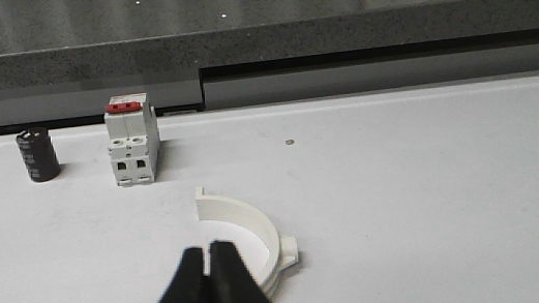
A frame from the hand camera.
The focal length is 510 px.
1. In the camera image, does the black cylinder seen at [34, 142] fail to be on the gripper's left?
No.
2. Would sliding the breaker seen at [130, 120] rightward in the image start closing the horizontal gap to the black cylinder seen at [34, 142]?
No.
